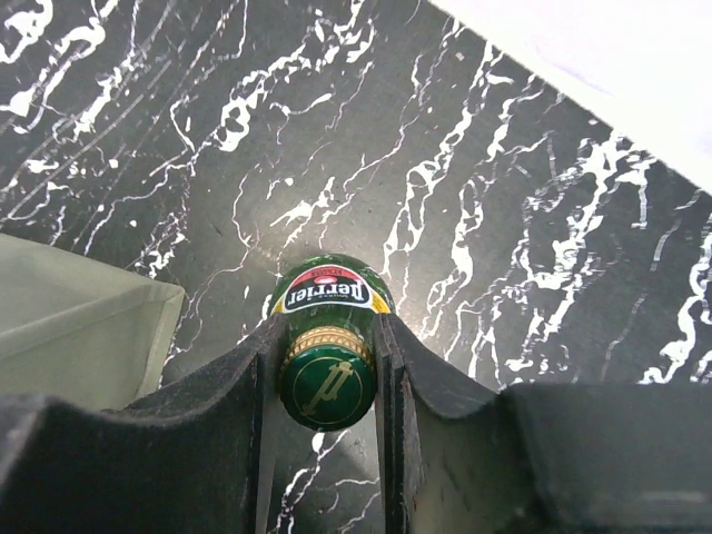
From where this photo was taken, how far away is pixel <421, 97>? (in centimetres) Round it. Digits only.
37
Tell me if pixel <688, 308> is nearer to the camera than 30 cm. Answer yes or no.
no
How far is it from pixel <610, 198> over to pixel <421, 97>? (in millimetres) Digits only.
192
